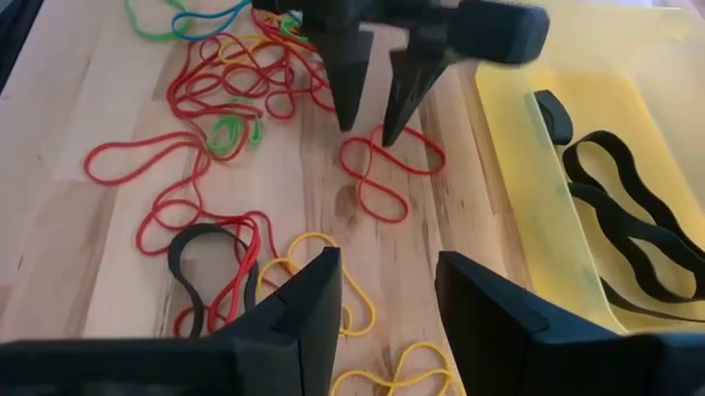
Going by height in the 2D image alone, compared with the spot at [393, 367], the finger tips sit higher.
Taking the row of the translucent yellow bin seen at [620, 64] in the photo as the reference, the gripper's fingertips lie below it.
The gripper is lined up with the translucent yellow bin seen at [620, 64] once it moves 0.243 m to the right and 0.057 m up.
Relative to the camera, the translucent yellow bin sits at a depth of 0.344 m.
